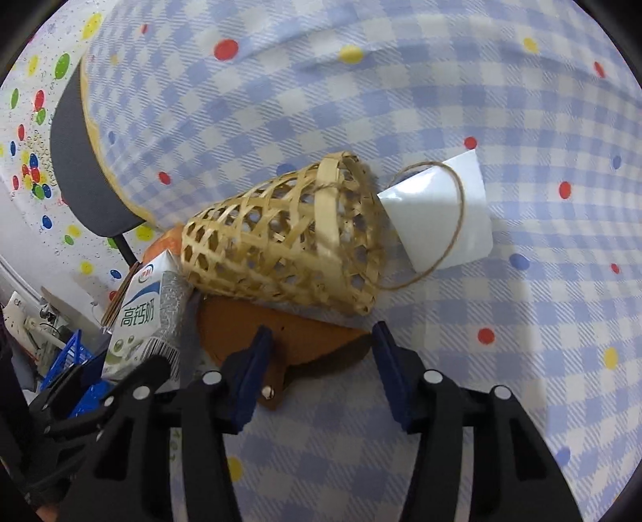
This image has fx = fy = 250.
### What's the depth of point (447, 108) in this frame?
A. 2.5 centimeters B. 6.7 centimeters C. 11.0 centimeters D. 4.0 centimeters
C

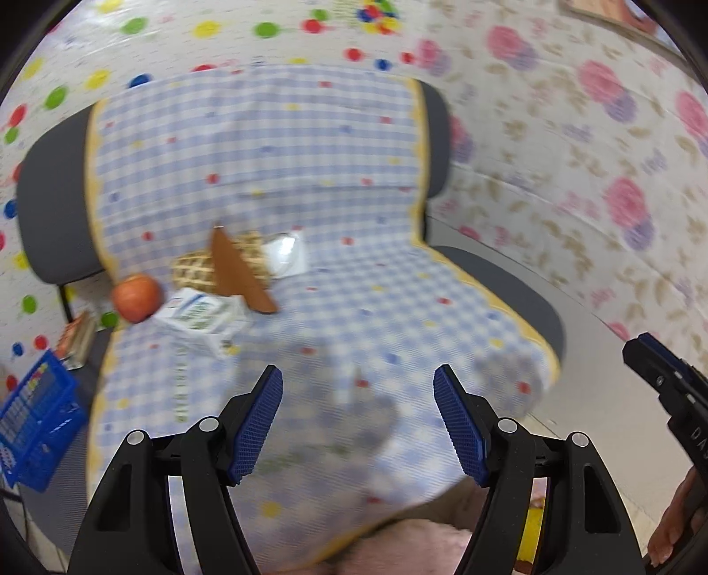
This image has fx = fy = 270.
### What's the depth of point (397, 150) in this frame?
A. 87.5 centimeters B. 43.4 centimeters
B

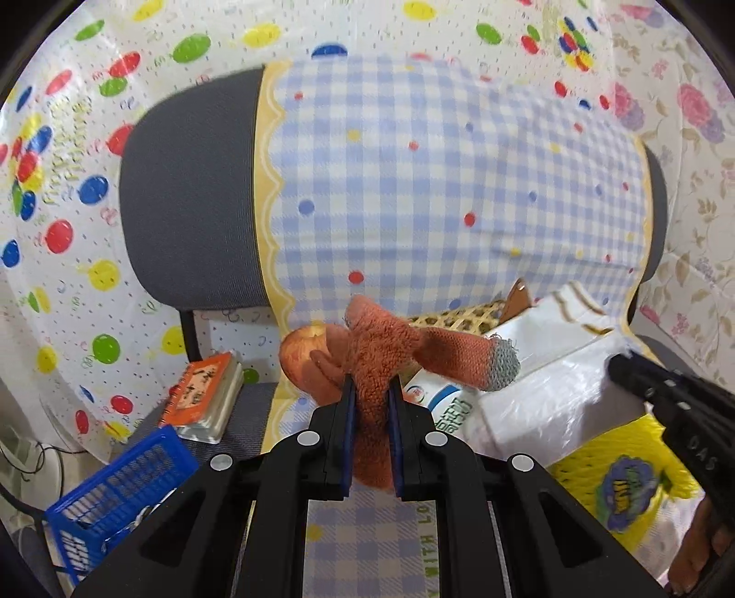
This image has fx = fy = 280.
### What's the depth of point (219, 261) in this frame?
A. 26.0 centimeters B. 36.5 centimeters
A

